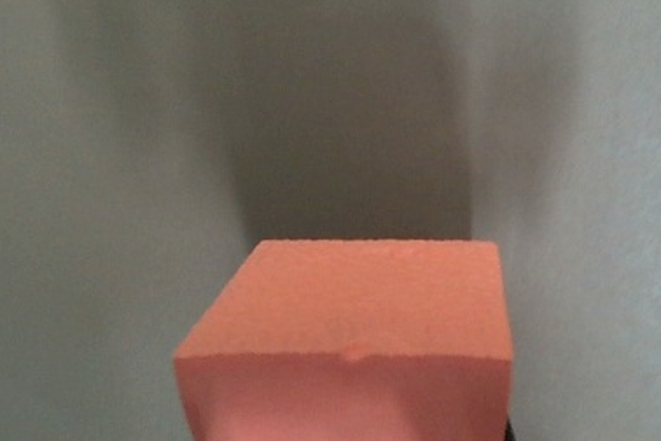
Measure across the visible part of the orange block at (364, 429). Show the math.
Real size: about 5.6 cm
Opposite edges: (191, 429), (502, 429)
Size in pixels = 502 - 191 = 311 px
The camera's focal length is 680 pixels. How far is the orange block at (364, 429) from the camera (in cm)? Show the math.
Distance = focal length * real size / size in pixels = 680 * 5.6 / 311 = 12.2 cm
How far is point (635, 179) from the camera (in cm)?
18.3
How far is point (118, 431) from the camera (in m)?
0.248
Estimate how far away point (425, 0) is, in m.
0.177
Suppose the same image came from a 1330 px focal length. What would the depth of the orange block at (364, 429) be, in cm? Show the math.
Distance = focal length * real size / size in pixels = 1330 * 5.6 / 311 = 23.9 cm
